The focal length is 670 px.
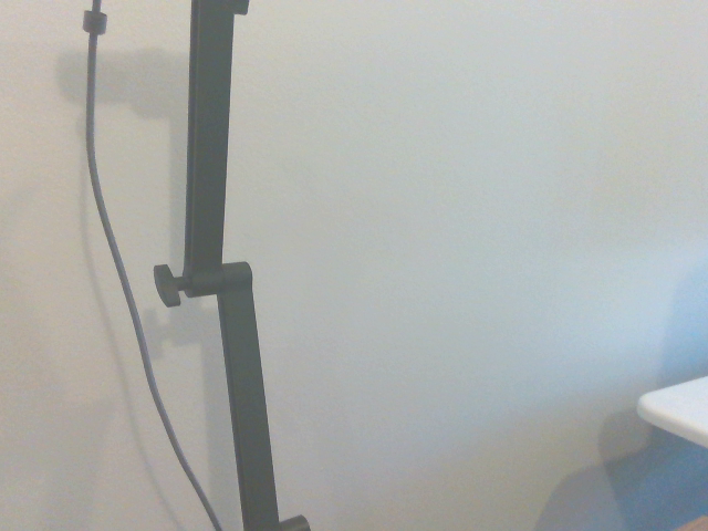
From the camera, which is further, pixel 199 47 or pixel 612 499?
pixel 612 499

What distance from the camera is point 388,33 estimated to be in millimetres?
688

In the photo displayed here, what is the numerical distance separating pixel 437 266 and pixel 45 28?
46.9cm

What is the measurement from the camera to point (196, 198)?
0.512 meters

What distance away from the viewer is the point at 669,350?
3.537 ft

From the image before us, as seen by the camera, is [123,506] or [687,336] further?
[687,336]

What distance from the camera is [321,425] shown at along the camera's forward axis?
0.761 meters

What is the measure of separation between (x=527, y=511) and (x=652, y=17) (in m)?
0.706

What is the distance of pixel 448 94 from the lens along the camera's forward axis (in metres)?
0.744

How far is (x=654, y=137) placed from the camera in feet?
3.080

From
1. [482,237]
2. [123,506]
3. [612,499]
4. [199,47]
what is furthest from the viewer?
[612,499]

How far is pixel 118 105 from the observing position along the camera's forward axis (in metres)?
0.574

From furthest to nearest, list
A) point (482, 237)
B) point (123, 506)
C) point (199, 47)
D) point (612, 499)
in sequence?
point (612, 499), point (482, 237), point (123, 506), point (199, 47)

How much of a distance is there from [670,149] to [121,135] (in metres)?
0.760

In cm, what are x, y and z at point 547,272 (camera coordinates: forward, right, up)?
(89.4, 26.1, 0.1)

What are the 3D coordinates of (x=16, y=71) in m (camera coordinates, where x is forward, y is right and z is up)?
(0.531, -0.263, 0.160)

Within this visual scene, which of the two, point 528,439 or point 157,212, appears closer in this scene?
point 157,212

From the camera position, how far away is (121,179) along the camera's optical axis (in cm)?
59.0

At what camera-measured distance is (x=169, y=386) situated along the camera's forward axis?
0.662 metres

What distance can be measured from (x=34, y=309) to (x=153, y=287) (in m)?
0.101

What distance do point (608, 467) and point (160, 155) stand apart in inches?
33.39

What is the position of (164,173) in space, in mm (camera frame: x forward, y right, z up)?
(608, -168, 91)

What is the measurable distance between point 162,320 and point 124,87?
215mm
